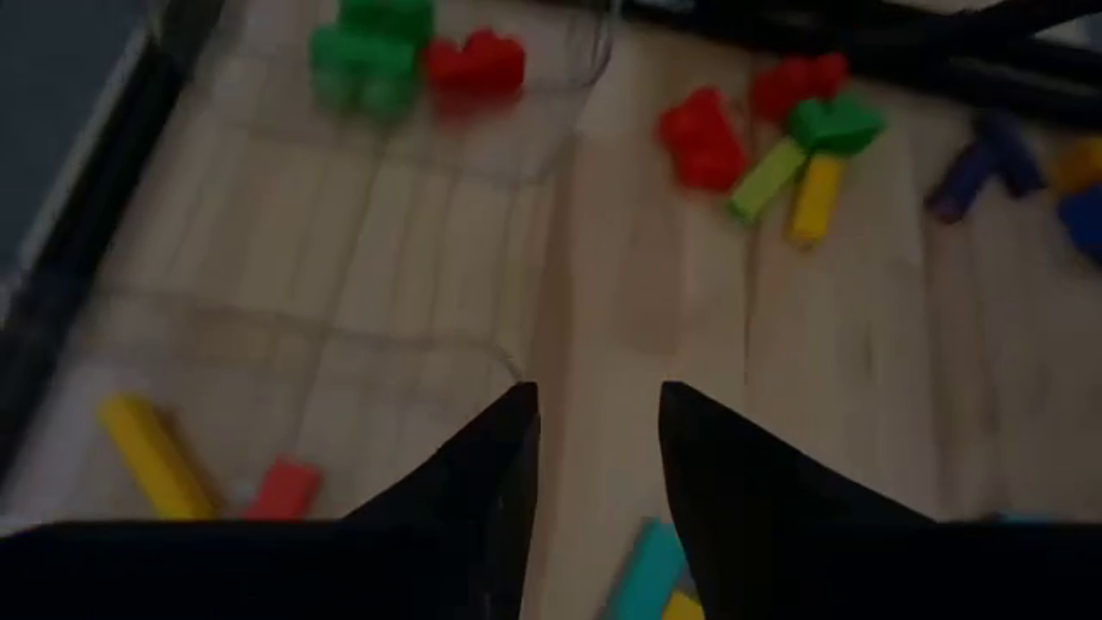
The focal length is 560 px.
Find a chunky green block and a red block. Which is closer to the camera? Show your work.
Chunky green block: at (835, 128), depth: about 39.2 cm
Red block: at (293, 479), depth: about 28.0 cm
Comparison: 28.0 < 39.2
Closer to the camera: red block
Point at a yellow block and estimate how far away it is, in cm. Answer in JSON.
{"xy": [155, 458], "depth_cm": 26.6}
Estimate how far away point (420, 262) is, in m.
0.35
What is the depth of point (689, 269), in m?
0.37
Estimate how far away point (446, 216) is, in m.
0.36
